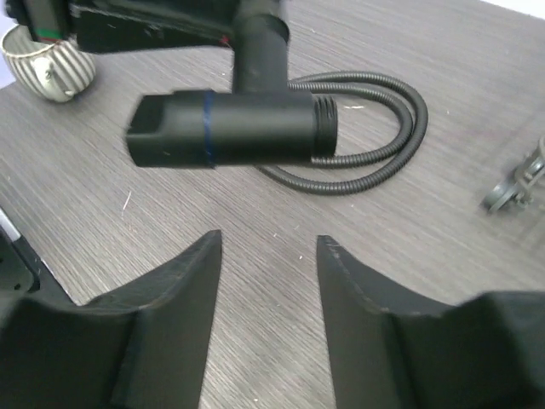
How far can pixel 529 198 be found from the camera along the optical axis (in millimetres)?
296

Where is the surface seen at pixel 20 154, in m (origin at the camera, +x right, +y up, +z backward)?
(-0.314, 0.061, -0.409)

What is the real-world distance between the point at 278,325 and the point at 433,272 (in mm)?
146

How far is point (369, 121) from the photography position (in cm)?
40.0

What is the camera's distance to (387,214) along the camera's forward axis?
13.08 inches

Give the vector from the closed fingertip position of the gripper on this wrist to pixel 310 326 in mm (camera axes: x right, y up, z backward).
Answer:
(34, -85, -131)

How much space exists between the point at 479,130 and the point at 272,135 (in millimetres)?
378

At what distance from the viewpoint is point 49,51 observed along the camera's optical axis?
1.296 feet

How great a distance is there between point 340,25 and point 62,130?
16.69 inches

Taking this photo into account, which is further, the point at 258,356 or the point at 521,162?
the point at 521,162

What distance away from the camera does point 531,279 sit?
0.289m

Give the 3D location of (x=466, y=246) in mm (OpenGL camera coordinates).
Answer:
(180, -40, -309)

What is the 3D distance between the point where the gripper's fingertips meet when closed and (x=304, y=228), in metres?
0.184

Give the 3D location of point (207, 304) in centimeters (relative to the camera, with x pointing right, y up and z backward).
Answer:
(-2.4, -3.6, -12.0)

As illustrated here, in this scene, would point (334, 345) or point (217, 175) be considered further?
point (217, 175)

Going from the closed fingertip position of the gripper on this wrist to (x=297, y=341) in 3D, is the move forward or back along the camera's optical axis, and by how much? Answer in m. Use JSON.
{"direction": "forward", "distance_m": 0.126}

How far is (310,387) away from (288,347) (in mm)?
34

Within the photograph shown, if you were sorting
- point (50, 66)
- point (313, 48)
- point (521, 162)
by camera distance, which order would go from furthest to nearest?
point (313, 48) > point (50, 66) > point (521, 162)

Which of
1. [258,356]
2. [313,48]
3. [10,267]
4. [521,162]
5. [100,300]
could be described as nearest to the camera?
[100,300]

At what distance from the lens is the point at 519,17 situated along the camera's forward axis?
492 millimetres

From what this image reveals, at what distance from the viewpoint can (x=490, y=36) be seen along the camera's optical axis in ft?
1.551

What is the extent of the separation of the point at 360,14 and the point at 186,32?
0.490m

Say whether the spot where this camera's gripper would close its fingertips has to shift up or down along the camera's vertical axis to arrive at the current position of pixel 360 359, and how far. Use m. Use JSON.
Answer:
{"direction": "down", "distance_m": 0.017}

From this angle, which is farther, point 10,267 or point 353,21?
point 353,21

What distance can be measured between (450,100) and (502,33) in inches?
6.84

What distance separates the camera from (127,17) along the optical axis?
0.396ft

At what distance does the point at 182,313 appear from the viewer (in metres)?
0.089
